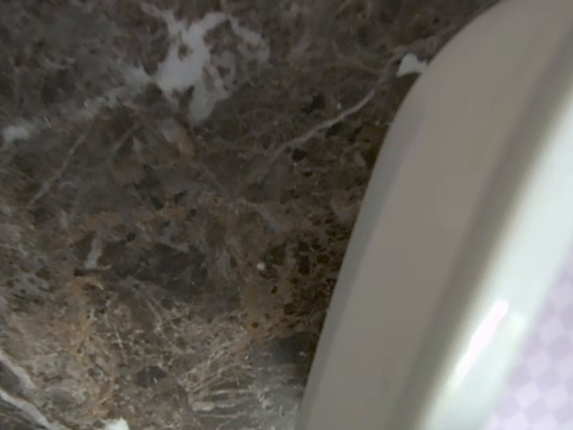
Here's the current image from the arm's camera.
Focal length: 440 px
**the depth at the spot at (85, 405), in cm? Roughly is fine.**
~14 cm

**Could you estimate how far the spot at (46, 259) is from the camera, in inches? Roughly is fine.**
~6 in

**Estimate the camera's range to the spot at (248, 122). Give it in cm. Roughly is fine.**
~14 cm

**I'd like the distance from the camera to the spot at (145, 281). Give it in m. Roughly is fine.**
~0.14 m

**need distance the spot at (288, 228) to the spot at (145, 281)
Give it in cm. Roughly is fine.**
~5 cm

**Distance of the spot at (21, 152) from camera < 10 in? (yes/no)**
yes

